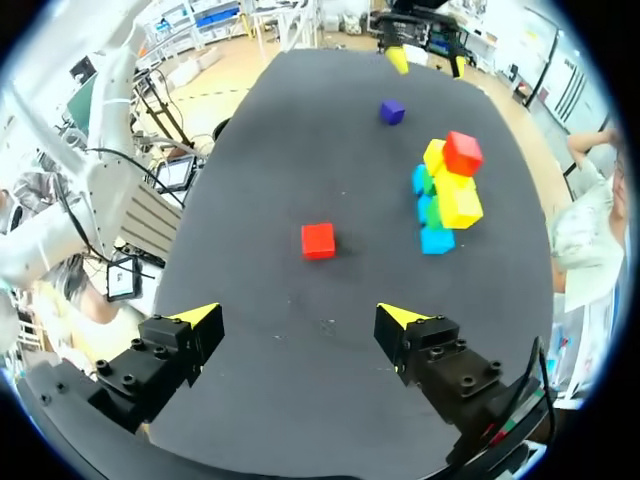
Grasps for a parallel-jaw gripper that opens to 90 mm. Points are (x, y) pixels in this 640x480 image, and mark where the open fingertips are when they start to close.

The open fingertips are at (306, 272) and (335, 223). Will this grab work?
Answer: Yes

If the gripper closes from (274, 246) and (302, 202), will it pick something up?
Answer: No

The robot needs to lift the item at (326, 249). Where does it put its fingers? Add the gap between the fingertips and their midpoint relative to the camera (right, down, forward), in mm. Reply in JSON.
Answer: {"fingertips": [[294, 247], [342, 243]], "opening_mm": 52, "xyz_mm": [13, 14, 229]}

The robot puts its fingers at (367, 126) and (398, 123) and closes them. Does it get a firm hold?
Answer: No

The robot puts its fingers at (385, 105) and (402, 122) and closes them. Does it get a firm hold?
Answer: Yes

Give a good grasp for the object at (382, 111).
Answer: [[376, 111], [407, 117]]

